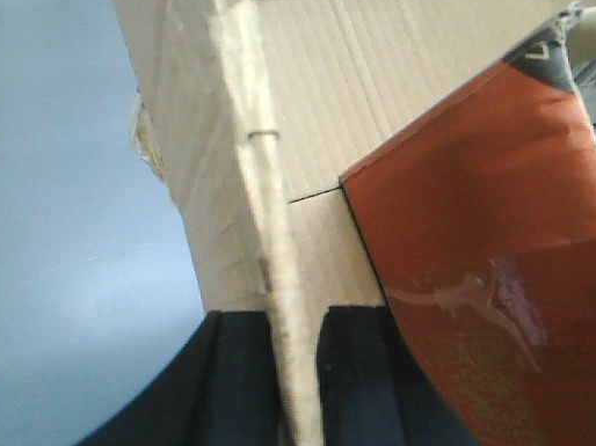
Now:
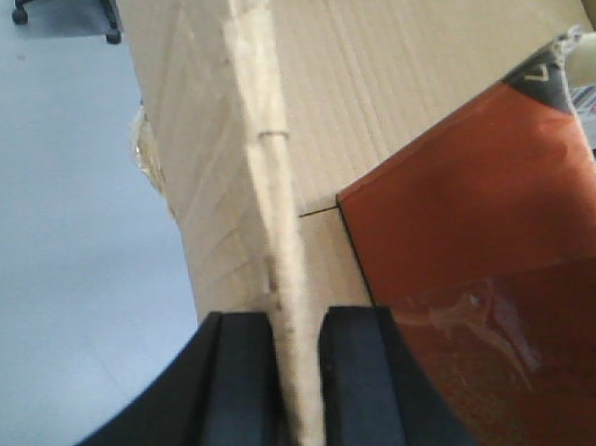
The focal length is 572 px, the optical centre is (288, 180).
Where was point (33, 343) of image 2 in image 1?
[47, 327]
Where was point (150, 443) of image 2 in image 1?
on the gripper
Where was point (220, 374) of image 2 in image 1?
on the gripper
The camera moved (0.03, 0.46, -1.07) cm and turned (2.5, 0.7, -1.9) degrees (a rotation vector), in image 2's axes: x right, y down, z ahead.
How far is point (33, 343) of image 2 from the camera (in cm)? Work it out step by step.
Match in image 1: (47, 327)
Lens distortion: small
Corrected for the turn = (47, 327) rotated by (-2.5, -0.7, 1.9) degrees = (31, 346)
Disparity in y = 346 - 343 = 3 px, too small to triangulate
Depth by eye: about 105.5 cm
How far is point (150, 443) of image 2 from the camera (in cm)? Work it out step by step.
Match in image 1: it moves with the camera, so can't triangulate
Depth by eye: about 7.1 cm
